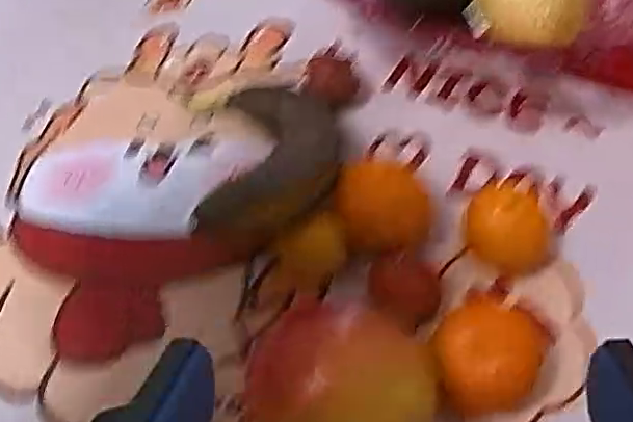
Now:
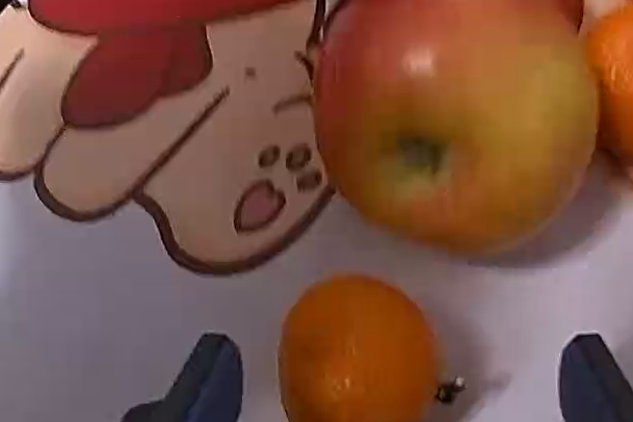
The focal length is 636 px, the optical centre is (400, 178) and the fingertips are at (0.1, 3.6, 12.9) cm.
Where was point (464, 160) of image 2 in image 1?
out of view
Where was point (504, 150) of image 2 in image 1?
out of view
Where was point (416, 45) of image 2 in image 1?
[315, 371]
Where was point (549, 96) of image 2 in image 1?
[401, 401]
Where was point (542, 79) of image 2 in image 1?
[396, 391]
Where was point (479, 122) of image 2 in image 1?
[355, 418]
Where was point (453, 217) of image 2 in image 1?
out of view
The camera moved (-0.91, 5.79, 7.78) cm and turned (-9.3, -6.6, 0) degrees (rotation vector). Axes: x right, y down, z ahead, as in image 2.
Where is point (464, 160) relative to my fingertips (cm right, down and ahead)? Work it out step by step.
In image 1: out of view, so can't triangulate
Depth ≈ 12.9 cm
Right of the camera = (x − centre x) × depth ÷ focal length = (464 − 400) × 12.9 ÷ 636 = 1.3 cm
Down from the camera = (y − centre y) × depth ÷ focal length = (160 − 178) × 12.9 ÷ 636 = -0.4 cm
Offset = (right, down, depth) − fingertips = (1.3, -0.4, 12.9) − (0.1, 3.6, 12.9) = (1.2, -4.0, 0.0) cm
Would closing now pinch that exact spot? no
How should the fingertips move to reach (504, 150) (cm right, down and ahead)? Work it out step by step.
In image 1: out of view, so can't triangulate
Depth ≈ 12.6 cm
Right of the camera = (x − centre x) × depth ÷ focal length = (504 − 400) × 12.6 ÷ 636 = 2.1 cm
Down from the camera = (y − centre y) × depth ÷ focal length = (150 − 178) × 12.6 ÷ 636 = -0.6 cm
Offset = (right, down, depth) − fingertips = (2.1, -0.6, 12.6) − (0.1, 3.6, 12.9) = (2.0, -4.2, -0.3) cm
Would closing now pinch that exact spot? no
